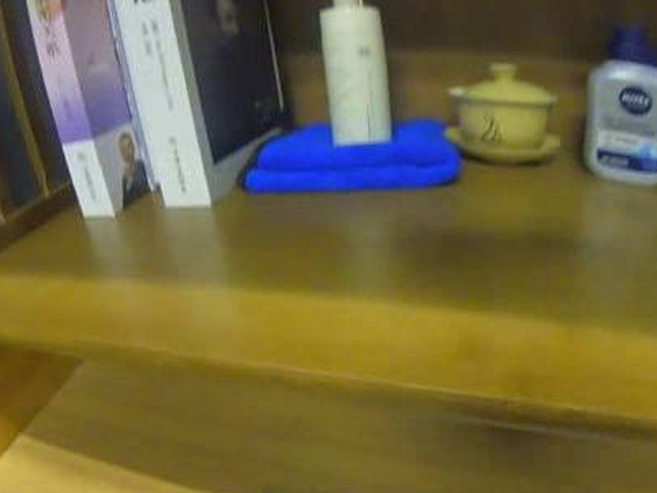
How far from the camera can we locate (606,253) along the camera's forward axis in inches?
9.25

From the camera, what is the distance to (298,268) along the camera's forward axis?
24.1 centimetres

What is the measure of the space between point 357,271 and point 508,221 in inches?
3.85

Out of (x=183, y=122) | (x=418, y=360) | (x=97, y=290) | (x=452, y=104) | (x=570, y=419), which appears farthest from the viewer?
(x=452, y=104)

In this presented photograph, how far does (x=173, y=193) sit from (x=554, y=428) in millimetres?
276

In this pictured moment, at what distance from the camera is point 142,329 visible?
0.208m

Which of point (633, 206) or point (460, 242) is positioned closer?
point (460, 242)

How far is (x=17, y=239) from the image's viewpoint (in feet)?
1.104

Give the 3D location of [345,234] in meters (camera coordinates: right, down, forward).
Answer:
(0.009, -0.007, 0.272)

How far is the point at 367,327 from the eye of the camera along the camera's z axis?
0.192 meters

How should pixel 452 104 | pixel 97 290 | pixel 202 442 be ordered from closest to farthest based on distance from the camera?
pixel 97 290 < pixel 202 442 < pixel 452 104

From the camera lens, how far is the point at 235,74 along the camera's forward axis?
361mm

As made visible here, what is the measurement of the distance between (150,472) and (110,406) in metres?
0.072

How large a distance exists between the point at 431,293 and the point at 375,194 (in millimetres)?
126

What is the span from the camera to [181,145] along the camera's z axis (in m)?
0.321

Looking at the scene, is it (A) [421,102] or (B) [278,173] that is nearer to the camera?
(B) [278,173]

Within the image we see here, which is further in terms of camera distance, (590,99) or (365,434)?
(590,99)

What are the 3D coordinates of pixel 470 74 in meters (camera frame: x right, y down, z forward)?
(0.118, -0.174, 0.428)

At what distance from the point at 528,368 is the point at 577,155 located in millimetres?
291

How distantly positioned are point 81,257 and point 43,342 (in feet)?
0.284

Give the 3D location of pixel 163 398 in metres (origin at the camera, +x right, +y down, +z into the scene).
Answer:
(-0.105, 0.107, 0.315)

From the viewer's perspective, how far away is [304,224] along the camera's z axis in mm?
289

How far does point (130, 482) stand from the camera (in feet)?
0.838
